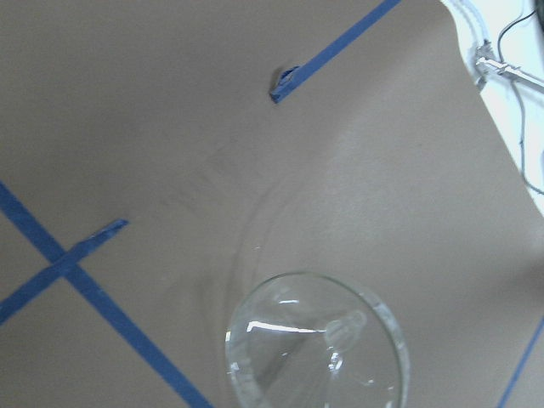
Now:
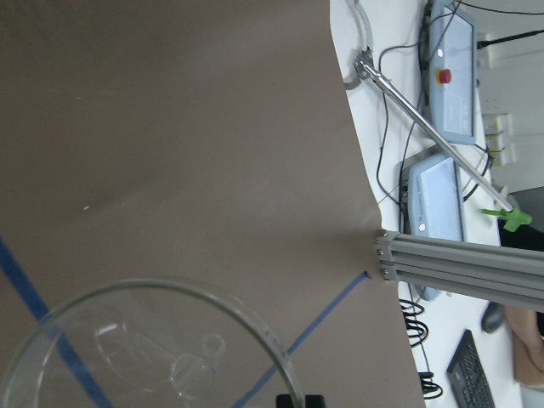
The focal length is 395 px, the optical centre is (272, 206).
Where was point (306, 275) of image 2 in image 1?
[497, 332]
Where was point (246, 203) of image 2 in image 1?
[424, 281]
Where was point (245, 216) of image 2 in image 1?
[425, 295]
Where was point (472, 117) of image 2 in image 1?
out of view
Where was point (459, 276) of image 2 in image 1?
out of view
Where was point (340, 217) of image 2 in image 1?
[517, 255]
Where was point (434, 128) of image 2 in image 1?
out of view
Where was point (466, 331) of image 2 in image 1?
out of view
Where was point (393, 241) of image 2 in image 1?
out of view
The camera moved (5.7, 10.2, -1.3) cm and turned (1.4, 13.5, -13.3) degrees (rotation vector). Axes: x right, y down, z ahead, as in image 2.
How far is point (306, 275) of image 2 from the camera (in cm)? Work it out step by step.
Match in image 1: (497, 332)
Lens distortion: small
Without the rotation = (497, 332) rotated by (-1.4, -13.5, 13.3) degrees = (357, 366)
Parallax in y = 366 - 275 = 91 px
Pixels from centre = 366 - 206 = 160 px
Depth = (focal length * move down - pixels from centre * move ahead) / parallax = (395 * 10.2 - 160 * (-1.3)) / 91 = (4029 - (-208)) / 91 = 4237 / 91 = 46.6 cm
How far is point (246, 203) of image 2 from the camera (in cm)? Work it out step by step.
Match in image 1: (424, 281)
Lens distortion: small
Without the rotation = (424, 281) rotated by (-1.4, -13.5, 13.3) degrees = (305, 308)
Parallax in y = 308 - 203 = 105 px
Pixels from centre = 308 - 206 = 102 px
Depth = (focal length * move down - pixels from centre * move ahead) / parallax = (395 * 10.2 - 102 * (-1.3)) / 105 = (4029 - (-132.6)) / 105 = 4161.6 / 105 = 39.6 cm
